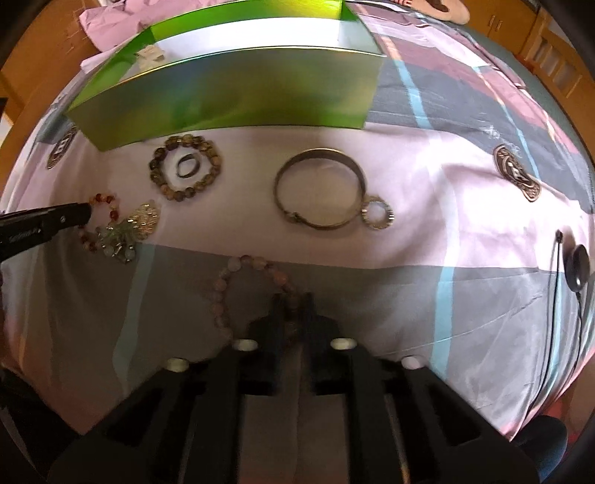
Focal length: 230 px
(1) In the actual world, point [167, 294] is how far from the box near [230, 89], in m?
Solution: 0.145
(2) Am I right that point [280, 243] is closer to the camera than point [287, 375], or not?
Solution: no
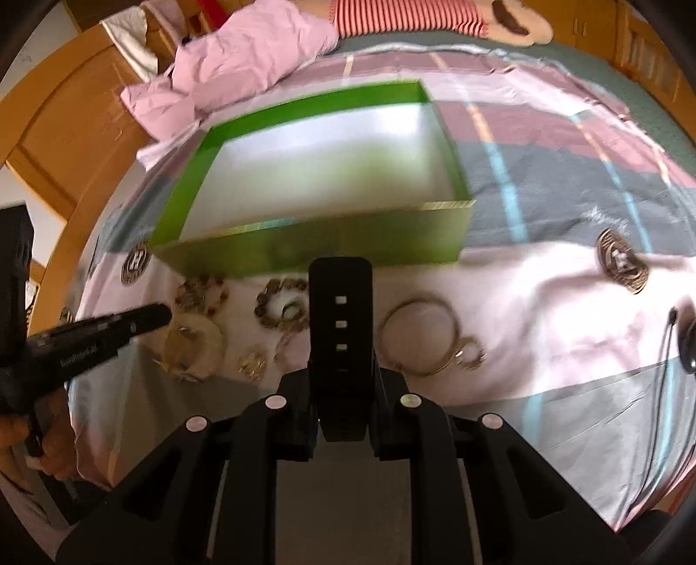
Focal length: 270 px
(3) In the actual world, point [478, 80] is how far from the black watch strap near [339, 313], in m?
Solution: 0.529
(4) Am I right that the black watch strap near [339, 313] is closer to the camera than point [466, 377], or not?
Solution: yes
